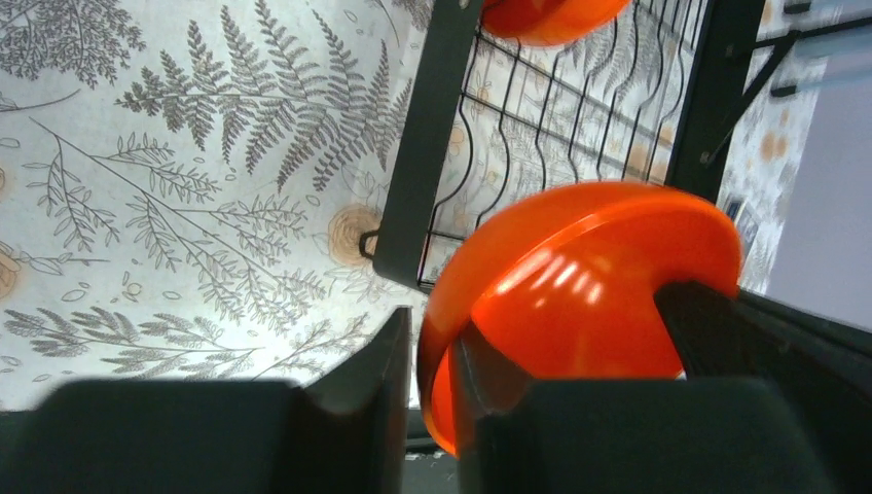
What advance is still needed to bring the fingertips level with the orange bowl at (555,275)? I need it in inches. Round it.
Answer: 1 inch
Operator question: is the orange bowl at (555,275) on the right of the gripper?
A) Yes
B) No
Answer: A
